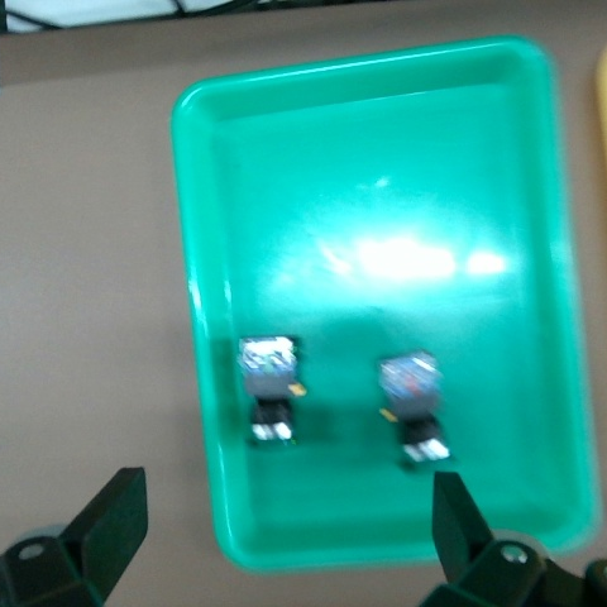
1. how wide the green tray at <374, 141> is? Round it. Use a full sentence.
The span of the green tray at <374, 141> from edge to edge is 25 cm.
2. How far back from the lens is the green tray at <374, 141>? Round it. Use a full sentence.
The camera sees the green tray at <374, 141> at a depth of 34 cm.
